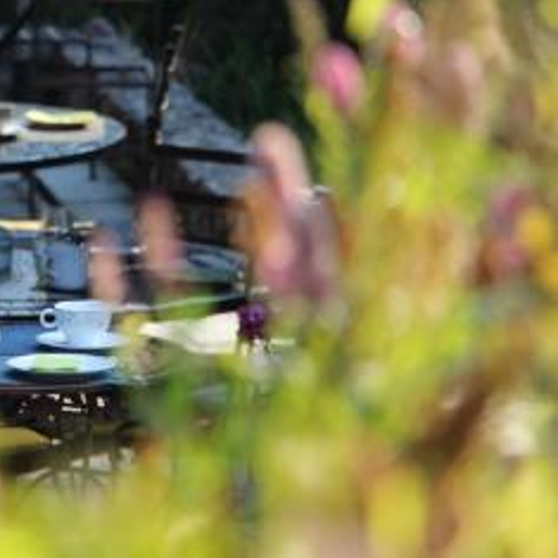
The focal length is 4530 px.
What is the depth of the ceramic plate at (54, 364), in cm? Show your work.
Edges: (6, 366), (114, 366)
True size ≈ 16.6 cm
Apparent size = 114 - 6 = 108 px
Depth = focal length · true size / apparent size = 4530 · 16.6 / 108 = 696.3 cm
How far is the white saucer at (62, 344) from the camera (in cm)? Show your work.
Edges: (35, 339), (120, 342)
True size ≈ 13.7 cm
Apparent size = √((120 - 35)² + (342 - 339)²) = 85 px
Depth = focal length · true size / apparent size = 4530 · 13.7 / 85 = 730.1 cm
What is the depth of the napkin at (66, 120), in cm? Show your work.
Edges: (25, 118), (97, 120)
True size ≈ 17.9 cm
Apparent size = √((97 - 25)² + (120 - 118)²) = 72 px
Depth = focal length · true size / apparent size = 4530 · 17.9 / 72 = 1126.2 cm
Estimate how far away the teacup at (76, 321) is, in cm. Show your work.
Edges: (40, 322), (112, 322)
True size ≈ 11.6 cm
Apparent size = 112 - 40 = 72 px
Depth = focal length · true size / apparent size = 4530 · 11.6 / 72 = 729.8 cm
